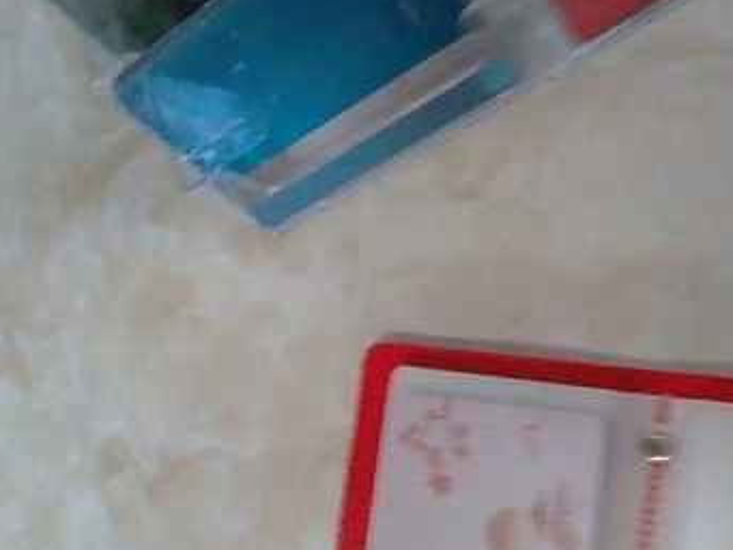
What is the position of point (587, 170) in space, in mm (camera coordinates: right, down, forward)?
(52, -24, 198)

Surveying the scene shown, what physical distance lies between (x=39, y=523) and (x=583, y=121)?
8.62 inches

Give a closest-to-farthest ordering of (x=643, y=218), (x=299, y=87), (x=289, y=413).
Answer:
(x=643, y=218), (x=299, y=87), (x=289, y=413)

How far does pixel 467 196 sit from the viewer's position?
8.51 inches

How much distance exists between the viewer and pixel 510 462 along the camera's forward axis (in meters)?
0.188

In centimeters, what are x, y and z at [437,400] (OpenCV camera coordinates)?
(1.7, 3.1, 20.5)

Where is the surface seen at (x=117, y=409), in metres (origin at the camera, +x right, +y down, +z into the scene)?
(-0.078, 0.043, 0.277)

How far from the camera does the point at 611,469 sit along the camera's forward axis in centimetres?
17.9

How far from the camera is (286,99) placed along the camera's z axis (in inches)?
8.57

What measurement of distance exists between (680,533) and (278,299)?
0.129 metres

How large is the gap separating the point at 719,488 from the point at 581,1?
4.43 inches

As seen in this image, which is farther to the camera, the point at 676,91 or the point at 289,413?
the point at 289,413

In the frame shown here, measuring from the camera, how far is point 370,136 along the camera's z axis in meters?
0.224

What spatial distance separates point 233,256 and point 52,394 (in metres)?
0.089

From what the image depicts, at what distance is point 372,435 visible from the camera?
219 millimetres

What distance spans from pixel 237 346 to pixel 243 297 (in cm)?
1.5

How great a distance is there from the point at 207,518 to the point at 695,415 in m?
0.145

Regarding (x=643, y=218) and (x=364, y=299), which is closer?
(x=643, y=218)

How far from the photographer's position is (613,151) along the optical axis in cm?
19.6

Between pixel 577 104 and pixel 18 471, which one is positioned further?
pixel 18 471

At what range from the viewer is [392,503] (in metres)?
0.205

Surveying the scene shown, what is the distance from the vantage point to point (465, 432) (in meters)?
0.197

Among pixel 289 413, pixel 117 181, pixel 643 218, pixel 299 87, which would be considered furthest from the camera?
pixel 117 181
